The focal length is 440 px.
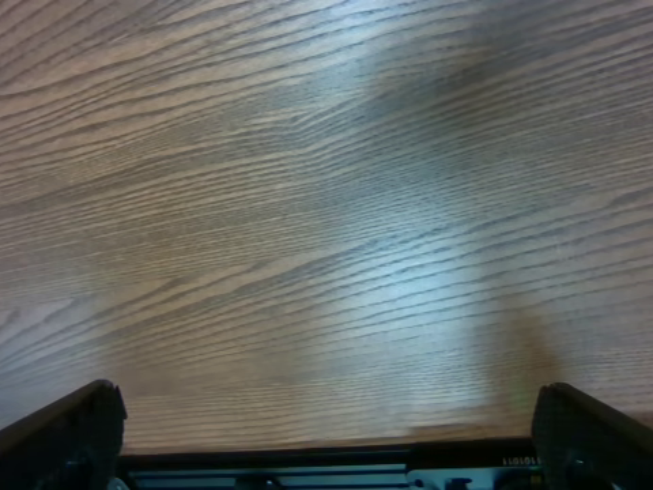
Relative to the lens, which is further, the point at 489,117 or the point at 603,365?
the point at 603,365

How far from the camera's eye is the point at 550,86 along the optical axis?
0.227m

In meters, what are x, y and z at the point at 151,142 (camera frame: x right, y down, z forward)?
(-0.115, -0.067, 0.289)

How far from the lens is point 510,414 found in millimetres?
346

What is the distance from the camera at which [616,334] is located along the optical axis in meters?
0.292

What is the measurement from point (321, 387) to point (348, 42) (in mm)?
266

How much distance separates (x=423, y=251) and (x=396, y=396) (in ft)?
0.457

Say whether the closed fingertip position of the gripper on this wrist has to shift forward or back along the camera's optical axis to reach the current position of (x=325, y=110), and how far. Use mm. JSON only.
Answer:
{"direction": "forward", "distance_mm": 162}

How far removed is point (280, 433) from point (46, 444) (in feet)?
1.224

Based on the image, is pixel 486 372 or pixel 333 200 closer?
pixel 333 200

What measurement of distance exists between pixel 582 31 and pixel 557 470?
0.210m

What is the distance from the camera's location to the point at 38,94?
0.288m

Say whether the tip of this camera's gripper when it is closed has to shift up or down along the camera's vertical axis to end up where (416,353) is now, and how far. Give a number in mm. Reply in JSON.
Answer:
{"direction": "down", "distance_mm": 47}

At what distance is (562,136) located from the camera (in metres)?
0.238

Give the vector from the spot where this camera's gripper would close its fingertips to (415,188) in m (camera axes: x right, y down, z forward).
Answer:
(0.054, -0.069, 0.174)

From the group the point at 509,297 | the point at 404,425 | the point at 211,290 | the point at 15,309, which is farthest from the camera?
the point at 15,309

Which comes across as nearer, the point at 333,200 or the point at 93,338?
the point at 333,200

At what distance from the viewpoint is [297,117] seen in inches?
10.31

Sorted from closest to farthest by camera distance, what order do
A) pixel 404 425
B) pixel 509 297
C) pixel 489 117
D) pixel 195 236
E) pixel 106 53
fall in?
1. pixel 489 117
2. pixel 106 53
3. pixel 509 297
4. pixel 195 236
5. pixel 404 425

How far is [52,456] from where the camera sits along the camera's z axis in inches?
2.83

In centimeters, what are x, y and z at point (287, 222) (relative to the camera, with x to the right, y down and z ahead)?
(-2.6, -1.5, 29.9)

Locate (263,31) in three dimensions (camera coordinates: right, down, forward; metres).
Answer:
(-0.035, -0.117, 0.242)

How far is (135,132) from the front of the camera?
287mm

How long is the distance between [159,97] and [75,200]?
0.114m

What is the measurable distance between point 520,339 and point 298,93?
0.224m

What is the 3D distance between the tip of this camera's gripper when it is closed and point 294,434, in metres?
0.347

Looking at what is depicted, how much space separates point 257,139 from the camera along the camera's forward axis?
274 mm
